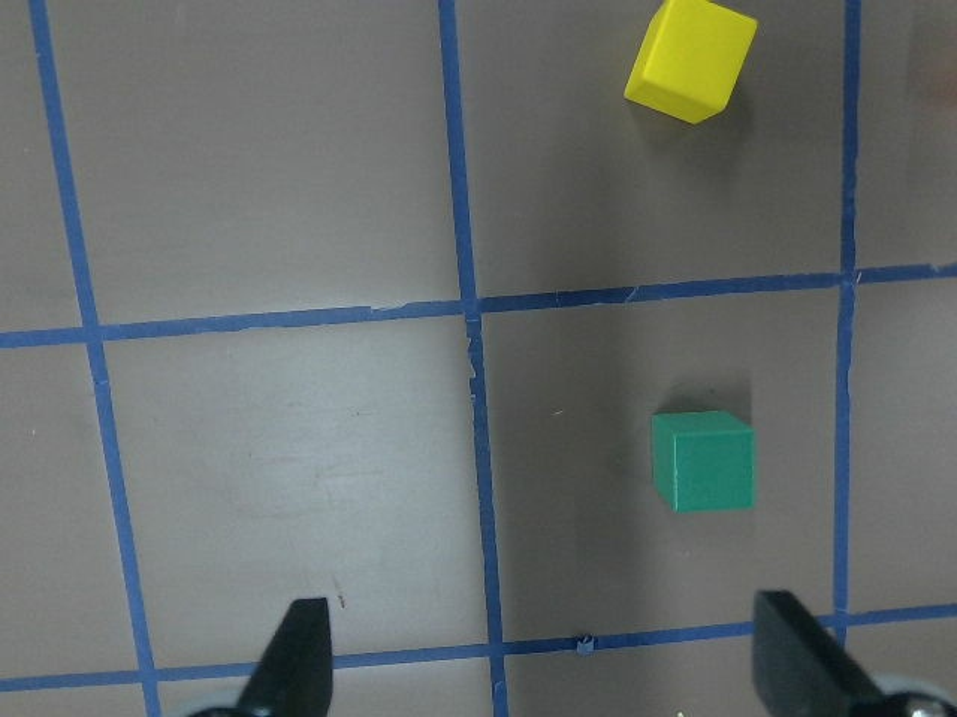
how should u move the fingers to reach the yellow block at pixel <693, 53> (side, height, depth) -> right 3.9 inches, up 7.8 inches and forward 9.3 inches
Am I, at my fingertips, closer than 16 inches to the green block at pixel <703, 451>? -> yes
